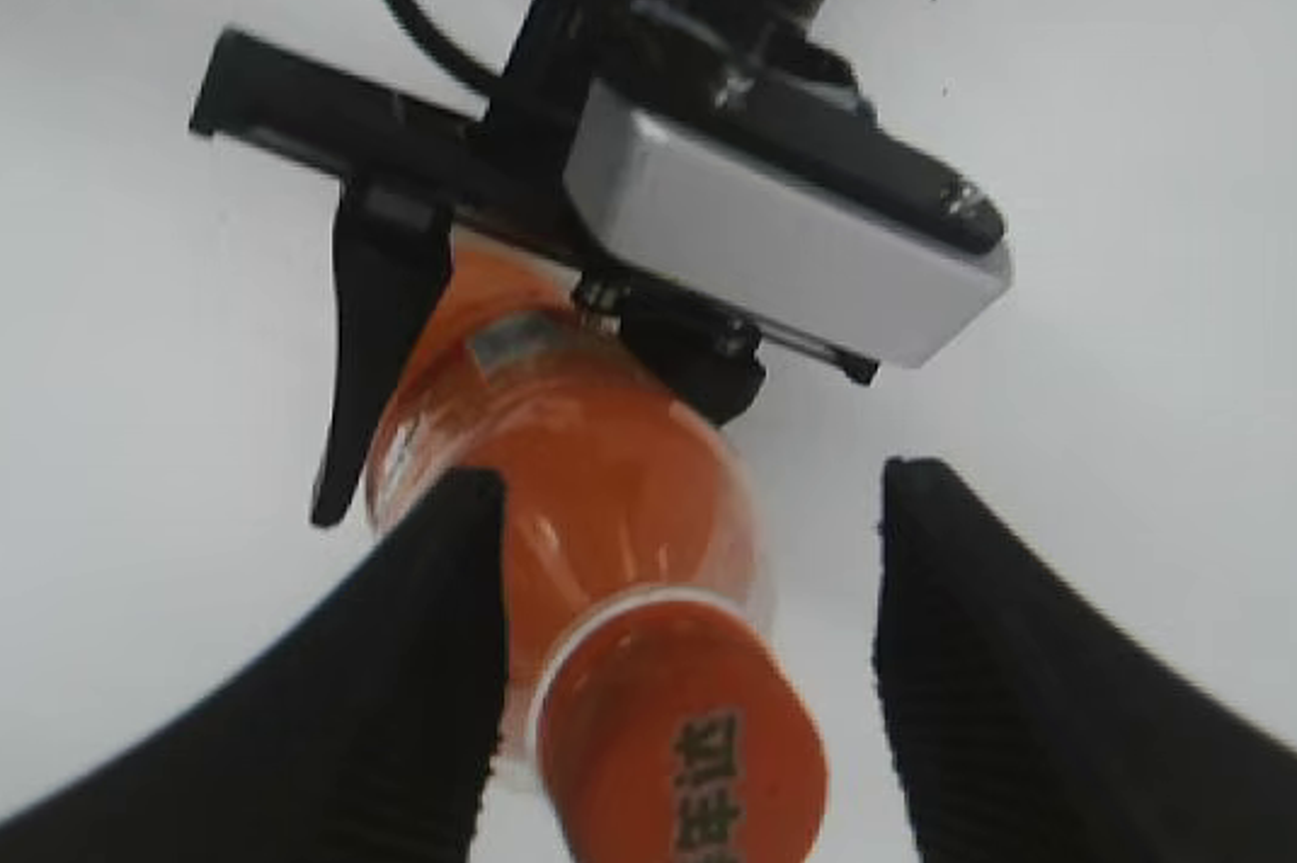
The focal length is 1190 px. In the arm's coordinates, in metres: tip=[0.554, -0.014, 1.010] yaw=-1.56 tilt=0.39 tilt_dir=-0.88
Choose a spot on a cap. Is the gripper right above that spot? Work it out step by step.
Cap: at (682, 759)
Spot straight below the gripper: (483, 309)
Offset right in the picture ≈ -0.005 m, after correcting for the viewing angle (in raw pixels, the point is right of the landing spot)
Offset up in the picture ≈ -0.015 m
Picture right, in the arm's axes = (cos(yaw), sin(yaw)) = (cos(-1.56), sin(-1.56)) = (0.011, -1.000)
Picture up, in the arm's axes = (-sin(yaw), cos(yaw)) = (1.000, 0.011)
Move = offset right * picture right + offset up * picture up = -0.005 * (0.011, -1.000) + (-0.015) * (1.000, 0.011) = (-0.015, 0.005) m
Goal = tip + move = (0.554, -0.014) + (-0.015, 0.005) = (0.539, -0.009) m
Distance to move = sqrt((-0.015)^2 + 0.005^2) = 0.016 m
Lined up (within 0.02 m)? 0.016 < 0.02, so yes
